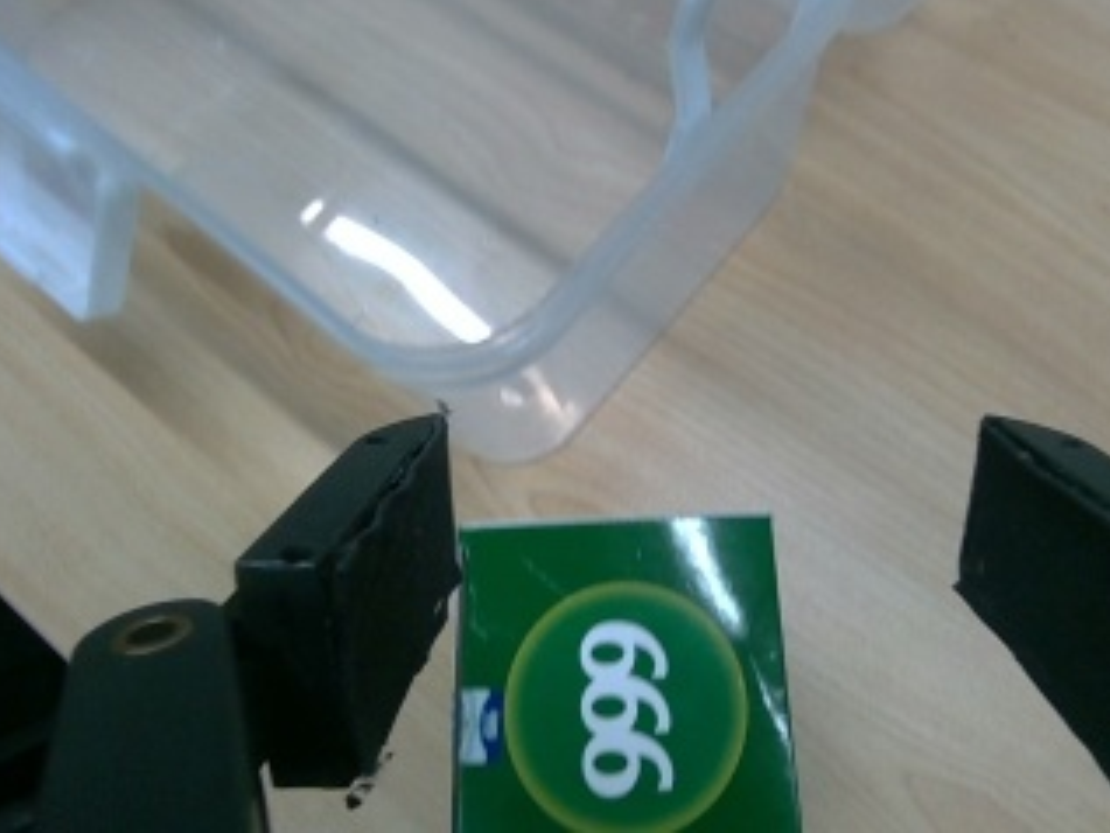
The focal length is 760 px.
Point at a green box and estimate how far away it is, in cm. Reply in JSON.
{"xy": [621, 736], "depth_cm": 16.3}
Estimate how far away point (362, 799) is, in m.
0.230
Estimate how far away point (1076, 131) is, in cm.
31.2
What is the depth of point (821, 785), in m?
0.231
